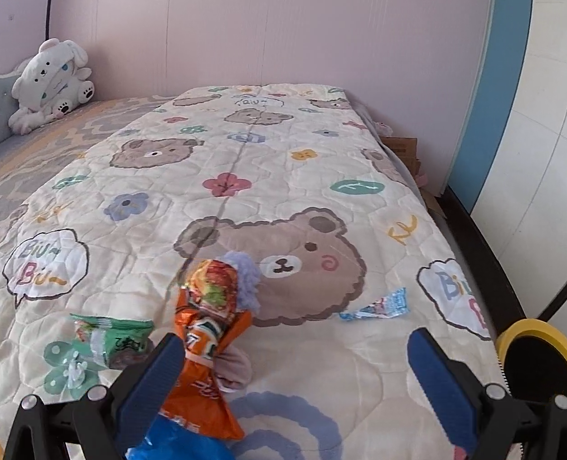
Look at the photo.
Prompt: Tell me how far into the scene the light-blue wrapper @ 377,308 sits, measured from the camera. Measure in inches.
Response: 10.6 inches

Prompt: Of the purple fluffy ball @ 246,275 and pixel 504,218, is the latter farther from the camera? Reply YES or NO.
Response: YES

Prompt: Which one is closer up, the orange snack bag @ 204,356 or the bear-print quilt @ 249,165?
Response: The orange snack bag

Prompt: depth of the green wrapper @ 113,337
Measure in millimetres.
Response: 170 millimetres

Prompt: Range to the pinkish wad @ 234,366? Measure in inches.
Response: 7.2 inches

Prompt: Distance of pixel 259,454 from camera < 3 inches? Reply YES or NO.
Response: NO

